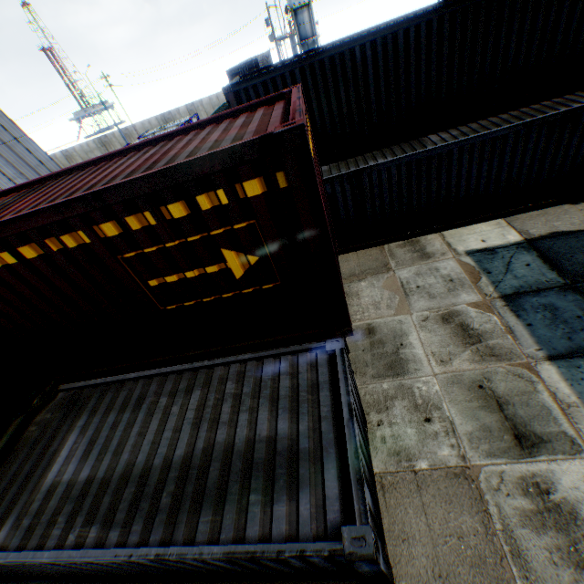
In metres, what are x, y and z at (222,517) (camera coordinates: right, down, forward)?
(-0.79, 2.57, 3.32)

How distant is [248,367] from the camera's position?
4.77 m

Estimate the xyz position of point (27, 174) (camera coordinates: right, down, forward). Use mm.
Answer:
(-24709, -10968, 27312)

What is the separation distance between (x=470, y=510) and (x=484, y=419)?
1.69 meters

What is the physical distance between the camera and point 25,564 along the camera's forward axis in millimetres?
4000

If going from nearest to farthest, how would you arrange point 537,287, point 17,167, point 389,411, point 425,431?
point 425,431 → point 389,411 → point 537,287 → point 17,167

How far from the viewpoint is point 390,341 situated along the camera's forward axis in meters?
7.76

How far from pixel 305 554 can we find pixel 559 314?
25.5 ft

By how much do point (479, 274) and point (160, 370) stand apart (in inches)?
344

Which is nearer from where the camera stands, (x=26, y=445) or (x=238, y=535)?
(x=238, y=535)

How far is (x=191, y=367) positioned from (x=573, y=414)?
7.09 metres

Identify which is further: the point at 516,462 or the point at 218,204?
the point at 516,462

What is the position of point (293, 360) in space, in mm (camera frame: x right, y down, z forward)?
(22, 1094, 4637)

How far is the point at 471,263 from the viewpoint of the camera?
8969mm

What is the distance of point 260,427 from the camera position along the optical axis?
396cm

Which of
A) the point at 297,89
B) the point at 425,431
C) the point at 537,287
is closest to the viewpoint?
the point at 297,89

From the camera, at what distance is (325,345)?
455 centimetres

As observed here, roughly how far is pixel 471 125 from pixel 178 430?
37.9 ft

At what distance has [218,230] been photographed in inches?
133

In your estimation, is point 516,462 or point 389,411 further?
point 389,411

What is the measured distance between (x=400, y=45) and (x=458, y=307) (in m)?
7.54

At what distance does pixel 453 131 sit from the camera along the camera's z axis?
9.35m

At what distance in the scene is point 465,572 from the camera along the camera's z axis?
14.5 ft
